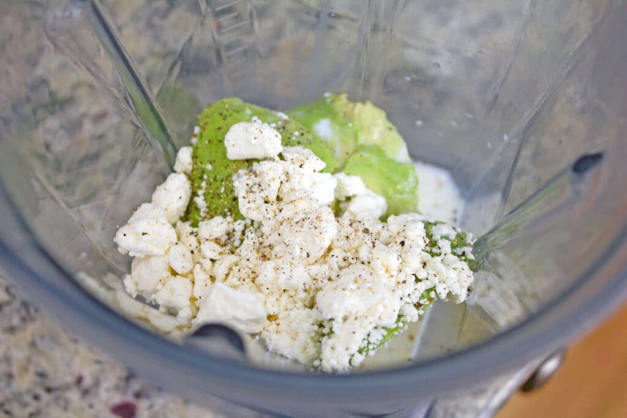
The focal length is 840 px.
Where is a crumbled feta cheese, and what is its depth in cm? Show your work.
Location: (293, 259)
Opposite edges: (118, 236), (471, 281)
Apparent size = √((471 − 118)² + (281 − 236)²) = 356 px
True size ≈ 10.4 cm
Depth = focal length × true size ÷ apparent size = 840 × 10.4 ÷ 356 = 24.5 cm
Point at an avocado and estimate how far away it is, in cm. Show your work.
Location: (226, 167)
Opposite edges: (183, 218), (293, 120)
Apparent size = √((293 − 183)² + (218 − 120)²) = 147 px
True size ≈ 4.8 cm
Depth = focal length × true size ÷ apparent size = 840 × 4.8 ÷ 147 = 27.4 cm
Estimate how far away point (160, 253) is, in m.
0.245
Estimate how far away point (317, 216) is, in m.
0.246
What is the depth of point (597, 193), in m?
0.218
